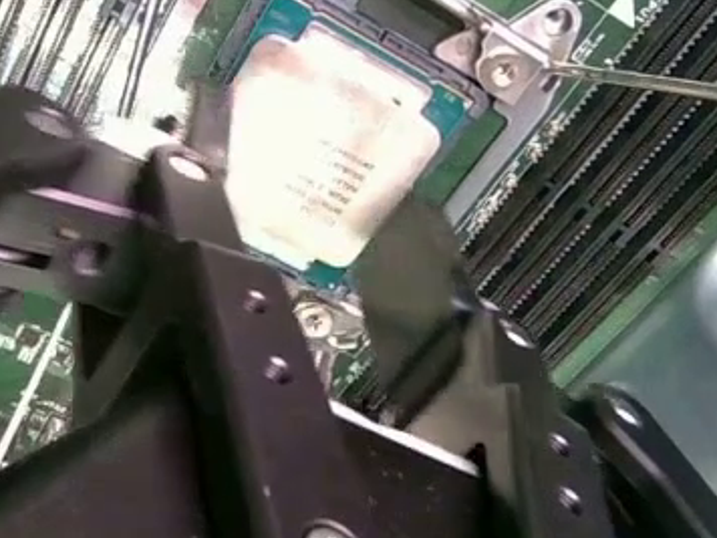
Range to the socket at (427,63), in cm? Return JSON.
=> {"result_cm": 16.0}
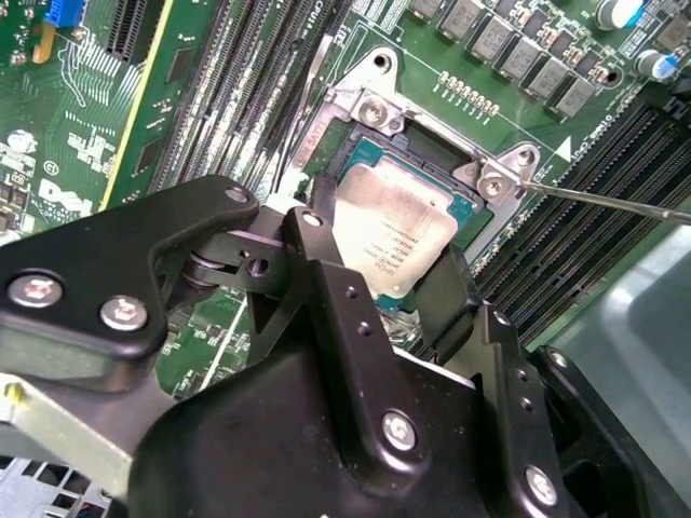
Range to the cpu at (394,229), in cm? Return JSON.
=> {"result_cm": 14.9}
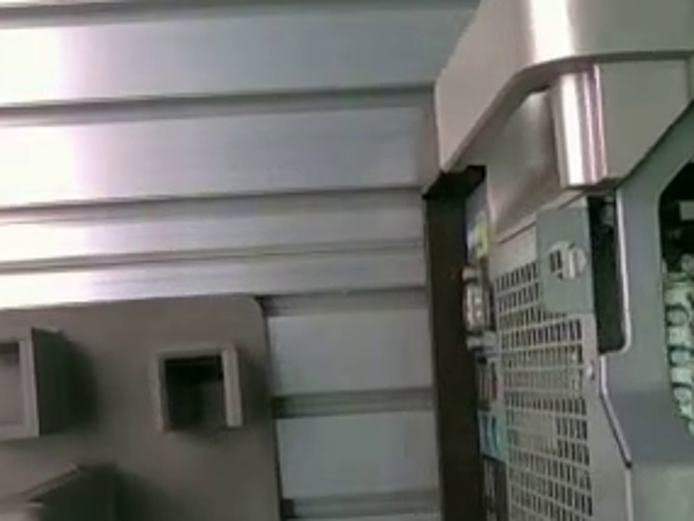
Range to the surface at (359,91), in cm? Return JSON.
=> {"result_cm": 38.8}
